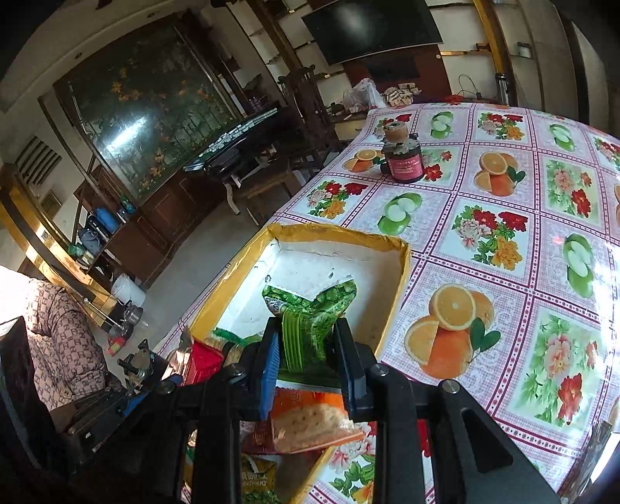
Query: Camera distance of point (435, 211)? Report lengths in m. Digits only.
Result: 0.259
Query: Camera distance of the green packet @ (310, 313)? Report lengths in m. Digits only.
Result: 0.113
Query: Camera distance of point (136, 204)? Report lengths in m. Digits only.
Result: 2.129
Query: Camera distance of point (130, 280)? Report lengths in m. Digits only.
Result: 2.059
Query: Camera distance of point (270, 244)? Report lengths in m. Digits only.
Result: 0.306
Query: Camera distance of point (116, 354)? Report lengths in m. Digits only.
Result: 1.752
